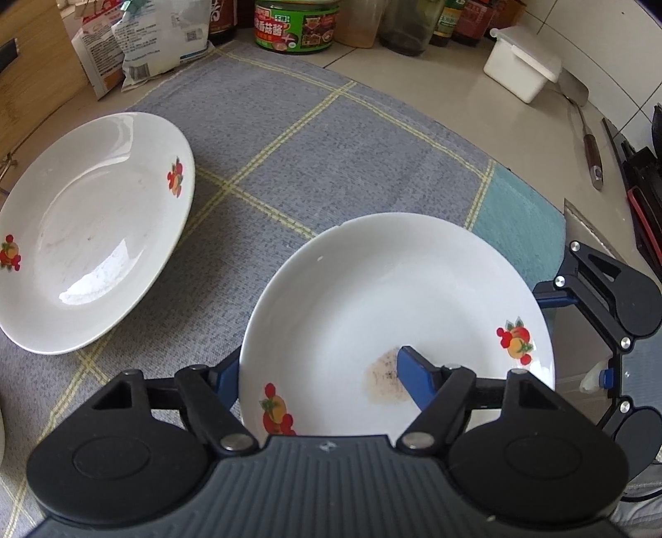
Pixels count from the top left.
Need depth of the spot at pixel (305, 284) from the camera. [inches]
5.8 inches
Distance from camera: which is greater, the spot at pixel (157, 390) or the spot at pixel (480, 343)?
The spot at pixel (480, 343)
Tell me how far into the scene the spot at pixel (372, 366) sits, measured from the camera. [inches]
6.0 inches
